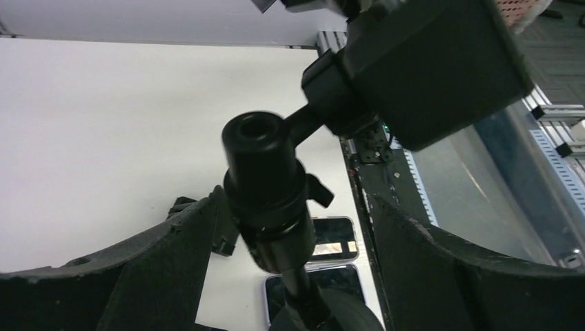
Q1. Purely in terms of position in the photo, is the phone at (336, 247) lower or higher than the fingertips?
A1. Lower

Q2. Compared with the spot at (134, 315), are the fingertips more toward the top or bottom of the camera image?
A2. Top

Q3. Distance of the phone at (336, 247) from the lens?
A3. 48.3 cm

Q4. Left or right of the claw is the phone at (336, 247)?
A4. Right

